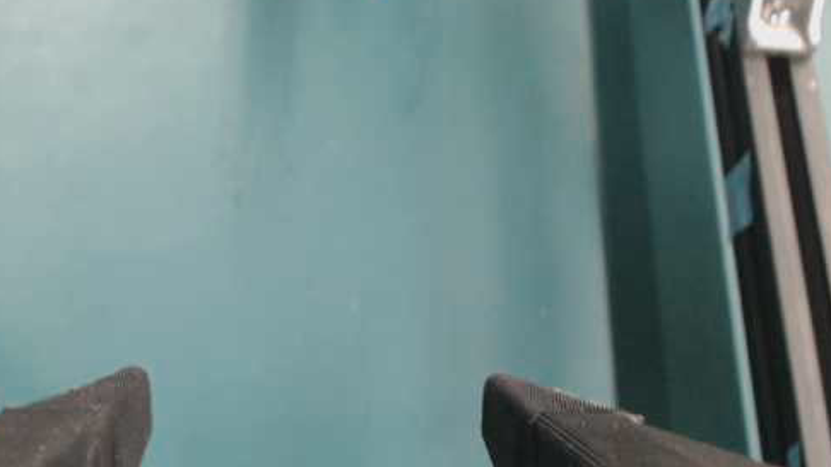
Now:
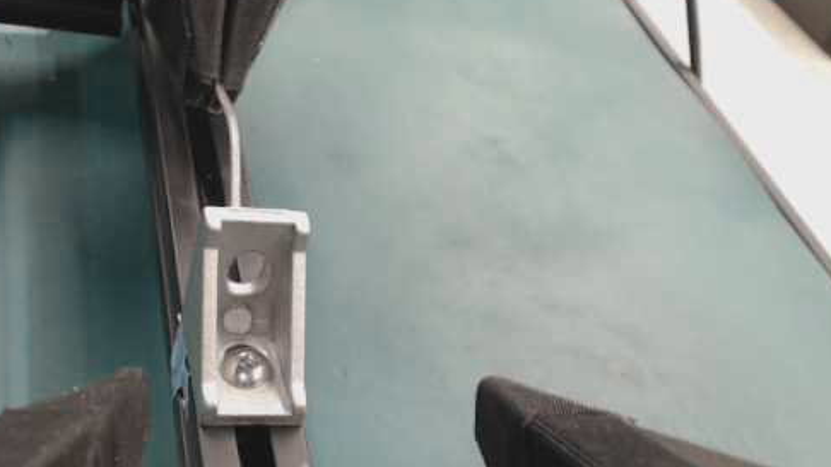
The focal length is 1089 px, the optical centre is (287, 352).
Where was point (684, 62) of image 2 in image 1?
out of view
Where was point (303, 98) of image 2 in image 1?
out of view
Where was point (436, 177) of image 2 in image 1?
out of view
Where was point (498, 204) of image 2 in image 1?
out of view
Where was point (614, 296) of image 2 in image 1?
out of view
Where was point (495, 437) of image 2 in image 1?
on the gripper
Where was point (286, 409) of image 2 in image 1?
[803, 46]
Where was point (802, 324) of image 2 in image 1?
out of view
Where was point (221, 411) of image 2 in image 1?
[759, 43]
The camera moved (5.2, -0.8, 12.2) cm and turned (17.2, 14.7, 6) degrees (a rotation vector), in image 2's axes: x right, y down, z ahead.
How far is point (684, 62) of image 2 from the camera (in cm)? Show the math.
In image 1: out of view, so can't triangulate
Depth ≈ 41.4 cm
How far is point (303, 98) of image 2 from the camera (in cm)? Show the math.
In image 1: out of view, so can't triangulate
Depth ≈ 34.3 cm
